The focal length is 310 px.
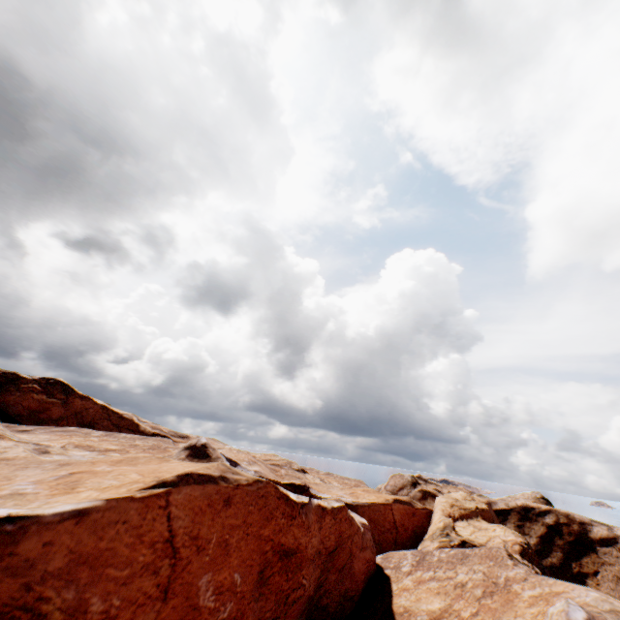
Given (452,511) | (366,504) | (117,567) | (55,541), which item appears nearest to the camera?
(55,541)

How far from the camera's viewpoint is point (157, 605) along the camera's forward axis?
942cm

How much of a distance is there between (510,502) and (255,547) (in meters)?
45.7

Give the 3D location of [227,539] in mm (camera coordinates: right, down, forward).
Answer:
(-3041, 8413, 11383)

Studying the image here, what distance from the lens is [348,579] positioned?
20.0m

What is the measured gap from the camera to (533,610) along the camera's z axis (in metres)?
15.5

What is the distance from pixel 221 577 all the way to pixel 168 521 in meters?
3.28

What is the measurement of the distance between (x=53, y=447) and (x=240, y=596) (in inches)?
560

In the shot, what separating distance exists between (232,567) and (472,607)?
14.8 m

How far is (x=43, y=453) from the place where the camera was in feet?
55.3

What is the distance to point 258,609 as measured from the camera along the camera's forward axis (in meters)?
12.9

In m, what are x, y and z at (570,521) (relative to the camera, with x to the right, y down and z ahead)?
(30.99, 25.22, 36.94)

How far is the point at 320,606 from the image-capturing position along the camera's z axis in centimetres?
1800

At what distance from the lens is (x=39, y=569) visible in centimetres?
738

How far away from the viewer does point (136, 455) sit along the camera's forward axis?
15133 millimetres

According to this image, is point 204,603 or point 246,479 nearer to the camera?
point 204,603

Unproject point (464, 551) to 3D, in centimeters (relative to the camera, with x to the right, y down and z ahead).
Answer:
(1074, 1680, 2155)

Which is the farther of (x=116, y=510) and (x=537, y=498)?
(x=537, y=498)

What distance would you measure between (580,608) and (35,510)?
1973 cm

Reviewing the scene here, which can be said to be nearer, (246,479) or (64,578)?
(64,578)

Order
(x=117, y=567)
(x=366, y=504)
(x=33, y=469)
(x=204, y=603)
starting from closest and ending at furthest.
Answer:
(x=117, y=567), (x=204, y=603), (x=33, y=469), (x=366, y=504)

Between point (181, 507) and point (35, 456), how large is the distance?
10.6 metres

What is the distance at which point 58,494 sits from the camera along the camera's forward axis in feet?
31.6
